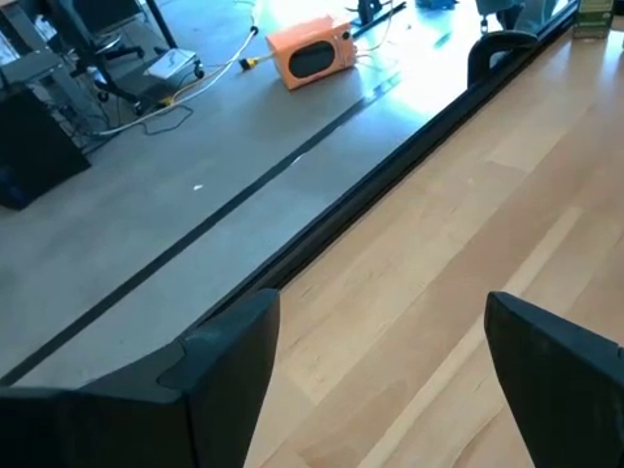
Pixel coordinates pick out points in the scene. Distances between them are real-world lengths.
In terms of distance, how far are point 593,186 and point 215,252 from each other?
4.920ft

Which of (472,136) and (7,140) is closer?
(472,136)

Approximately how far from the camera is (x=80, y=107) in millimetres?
2714

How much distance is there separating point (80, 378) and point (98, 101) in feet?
7.28

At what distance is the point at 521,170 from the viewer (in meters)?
0.39

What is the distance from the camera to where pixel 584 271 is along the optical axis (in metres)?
0.30

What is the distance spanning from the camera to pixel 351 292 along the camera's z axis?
348 millimetres

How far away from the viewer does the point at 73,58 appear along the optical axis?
311.7cm

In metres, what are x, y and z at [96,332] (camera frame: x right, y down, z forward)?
(-0.781, 0.360, 1.595)

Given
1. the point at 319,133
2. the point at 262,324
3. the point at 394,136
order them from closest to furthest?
the point at 262,324 < the point at 394,136 < the point at 319,133

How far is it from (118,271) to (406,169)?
1.66 metres

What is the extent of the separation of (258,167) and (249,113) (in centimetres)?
57.2

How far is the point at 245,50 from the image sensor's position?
3149 millimetres

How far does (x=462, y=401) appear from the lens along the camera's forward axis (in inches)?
10.34

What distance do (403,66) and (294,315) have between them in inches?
93.37

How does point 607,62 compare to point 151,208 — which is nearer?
point 607,62

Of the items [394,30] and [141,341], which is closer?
[141,341]

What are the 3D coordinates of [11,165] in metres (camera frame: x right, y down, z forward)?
(-1.529, -0.350, 2.276)

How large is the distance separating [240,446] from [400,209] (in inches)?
13.20

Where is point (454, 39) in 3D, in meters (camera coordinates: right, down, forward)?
(0.853, -1.161, 2.469)

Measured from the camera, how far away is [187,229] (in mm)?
1866

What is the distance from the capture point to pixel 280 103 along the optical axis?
2456 millimetres

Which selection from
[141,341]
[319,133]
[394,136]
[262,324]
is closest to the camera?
[262,324]
